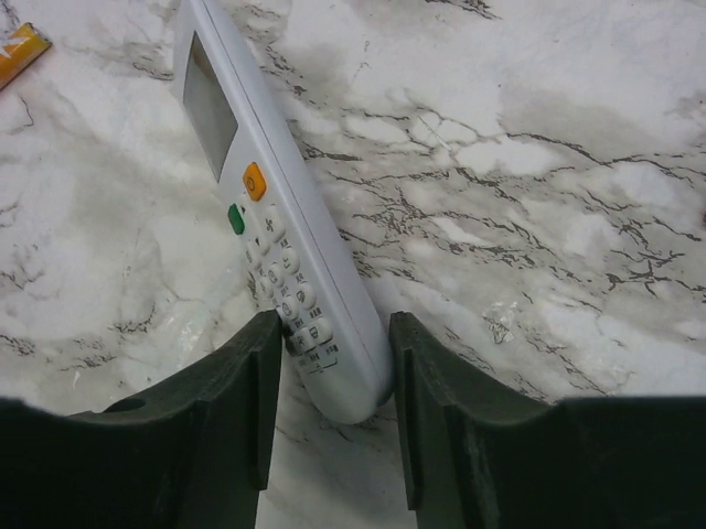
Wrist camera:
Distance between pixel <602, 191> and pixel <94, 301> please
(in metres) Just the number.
0.196
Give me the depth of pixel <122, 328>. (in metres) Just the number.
0.169
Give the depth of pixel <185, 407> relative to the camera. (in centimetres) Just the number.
7.1
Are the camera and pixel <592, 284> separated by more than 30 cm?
no
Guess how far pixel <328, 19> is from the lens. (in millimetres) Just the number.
169
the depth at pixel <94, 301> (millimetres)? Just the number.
171
